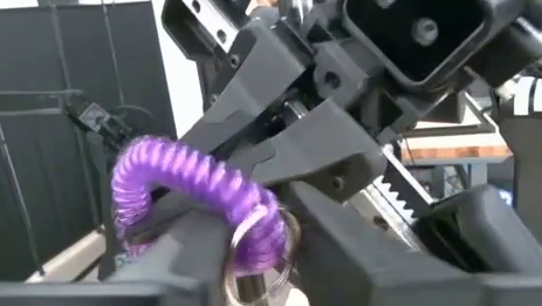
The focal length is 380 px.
<question>From this vantage point, how far off is pixel (338, 244)?</question>
<answer>Approximately 7.5cm.</answer>
<question>I'm checking: pixel (6, 59) further than 400cm from the camera? Return a boolean.</question>
<answer>False</answer>
<question>Of the two, pixel (447, 21) and pixel (275, 219), which is closest to the camera?</question>
<answer>Pixel (275, 219).</answer>
<question>What's the distance to pixel (487, 138) from the camera position?</question>
<answer>Approximately 145.3cm.</answer>
<question>distance pixel (6, 59) and pixel (447, 21)</question>
<answer>Approximately 257.8cm.</answer>
<question>From where this photo was taken, how far away is pixel (262, 251)?</question>
<answer>Approximately 9.0cm.</answer>
